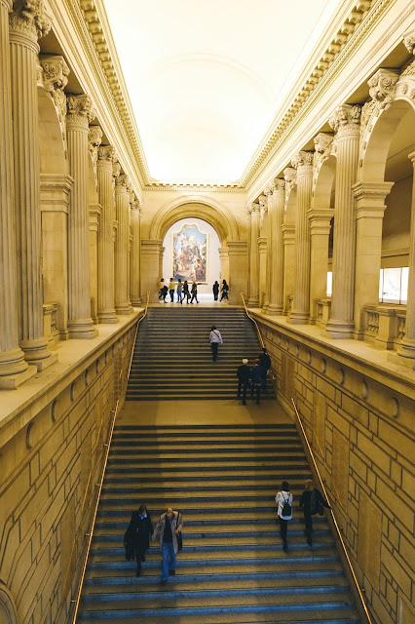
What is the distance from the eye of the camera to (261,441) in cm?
1125

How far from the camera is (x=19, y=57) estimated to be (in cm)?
564

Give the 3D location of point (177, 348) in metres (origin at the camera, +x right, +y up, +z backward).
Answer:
(-1.08, -1.33, -16.39)

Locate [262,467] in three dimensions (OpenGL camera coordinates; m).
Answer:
(1.26, -3.56, -10.32)

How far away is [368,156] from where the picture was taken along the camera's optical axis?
29.4 feet

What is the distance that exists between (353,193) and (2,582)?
8.73m

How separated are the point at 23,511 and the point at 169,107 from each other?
1697 cm

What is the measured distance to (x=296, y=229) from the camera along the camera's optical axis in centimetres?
1289

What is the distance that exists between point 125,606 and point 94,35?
10.4 metres

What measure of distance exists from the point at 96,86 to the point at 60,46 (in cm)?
322

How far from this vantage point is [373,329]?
8.88m

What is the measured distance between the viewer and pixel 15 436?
4.49 m

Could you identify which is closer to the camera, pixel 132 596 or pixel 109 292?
pixel 132 596

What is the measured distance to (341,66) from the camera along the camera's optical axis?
9.48 meters

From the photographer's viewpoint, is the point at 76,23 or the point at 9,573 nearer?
the point at 9,573

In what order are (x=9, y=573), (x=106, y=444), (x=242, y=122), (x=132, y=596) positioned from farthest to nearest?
(x=242, y=122)
(x=106, y=444)
(x=132, y=596)
(x=9, y=573)

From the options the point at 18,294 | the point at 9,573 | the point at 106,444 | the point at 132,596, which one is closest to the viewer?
the point at 9,573

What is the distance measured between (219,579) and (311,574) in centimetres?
161

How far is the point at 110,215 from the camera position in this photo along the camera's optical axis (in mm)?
12734

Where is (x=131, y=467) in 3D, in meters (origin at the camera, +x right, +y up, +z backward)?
(-1.73, -3.51, -10.18)

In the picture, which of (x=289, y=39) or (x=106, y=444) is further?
(x=289, y=39)

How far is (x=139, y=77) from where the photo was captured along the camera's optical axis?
14789 millimetres

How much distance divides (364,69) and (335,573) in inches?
358
